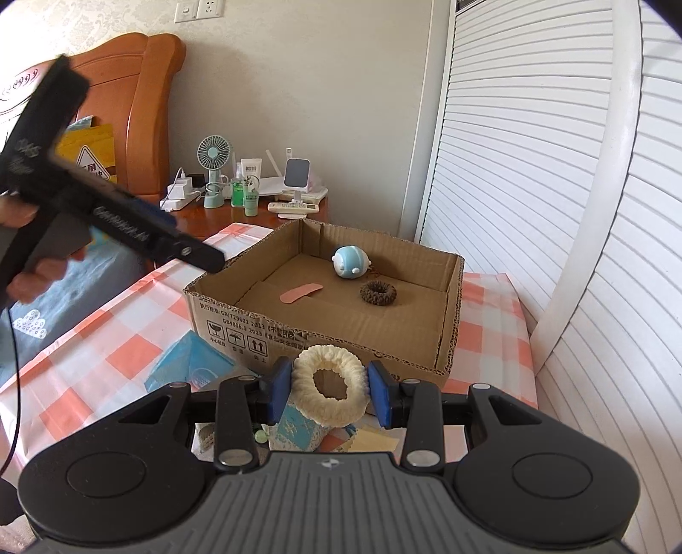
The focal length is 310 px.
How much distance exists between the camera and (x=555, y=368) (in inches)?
13.24

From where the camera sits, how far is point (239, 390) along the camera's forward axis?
9.2 cm

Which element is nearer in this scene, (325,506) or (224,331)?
(325,506)

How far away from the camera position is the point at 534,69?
0.375 metres

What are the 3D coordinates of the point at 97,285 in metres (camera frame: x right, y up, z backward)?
(-0.523, 0.018, -0.572)

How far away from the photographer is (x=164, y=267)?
18.20 inches

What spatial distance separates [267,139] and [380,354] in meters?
0.946

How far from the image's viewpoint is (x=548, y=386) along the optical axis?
1.134 ft

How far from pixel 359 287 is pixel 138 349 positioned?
300mm

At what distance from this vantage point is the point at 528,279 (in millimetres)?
467

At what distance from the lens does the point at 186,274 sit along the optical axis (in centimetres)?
45.6

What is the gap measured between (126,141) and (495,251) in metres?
1.037

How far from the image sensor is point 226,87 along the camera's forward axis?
846mm

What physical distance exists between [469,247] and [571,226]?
0.351m

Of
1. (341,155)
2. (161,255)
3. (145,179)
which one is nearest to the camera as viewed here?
(161,255)

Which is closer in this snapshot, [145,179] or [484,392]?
[484,392]

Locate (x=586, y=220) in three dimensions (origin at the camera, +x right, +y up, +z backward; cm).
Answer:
(31.0, 8.9, -28.6)

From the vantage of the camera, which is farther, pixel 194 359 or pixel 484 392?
pixel 194 359

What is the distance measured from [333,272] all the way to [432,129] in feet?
2.466

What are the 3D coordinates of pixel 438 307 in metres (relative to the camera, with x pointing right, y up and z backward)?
(0.145, -0.020, -0.413)

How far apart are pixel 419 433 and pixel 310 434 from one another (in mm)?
183

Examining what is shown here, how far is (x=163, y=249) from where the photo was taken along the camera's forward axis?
16.5 centimetres

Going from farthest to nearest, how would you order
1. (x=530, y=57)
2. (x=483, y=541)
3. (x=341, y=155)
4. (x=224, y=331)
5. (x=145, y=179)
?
(x=341, y=155) > (x=145, y=179) > (x=530, y=57) > (x=224, y=331) > (x=483, y=541)
